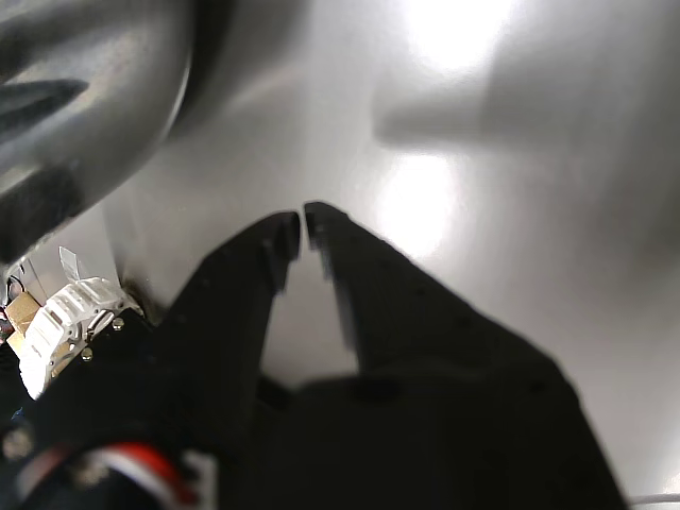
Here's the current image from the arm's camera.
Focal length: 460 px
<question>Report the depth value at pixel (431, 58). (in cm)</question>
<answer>Around 11.1 centimetres.</answer>
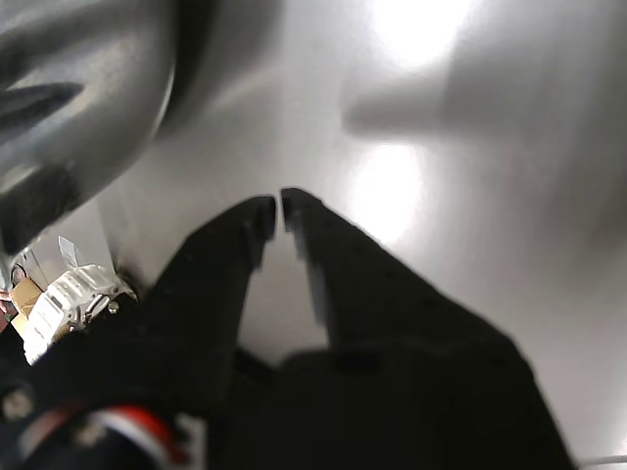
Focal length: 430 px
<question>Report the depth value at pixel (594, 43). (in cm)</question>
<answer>Around 7.5 centimetres.</answer>
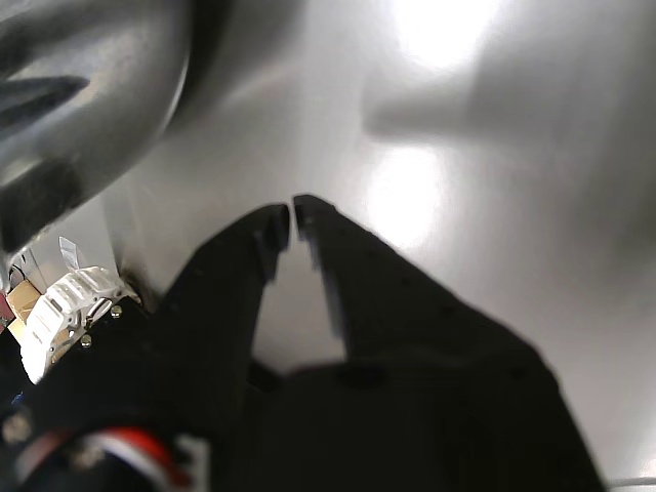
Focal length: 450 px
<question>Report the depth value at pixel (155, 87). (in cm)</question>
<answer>Around 12.9 centimetres.</answer>
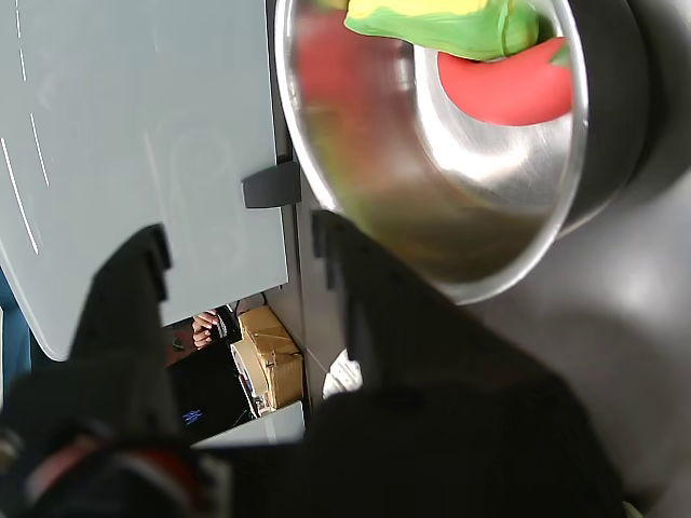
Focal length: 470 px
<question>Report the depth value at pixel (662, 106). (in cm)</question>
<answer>Around 16.6 centimetres.</answer>
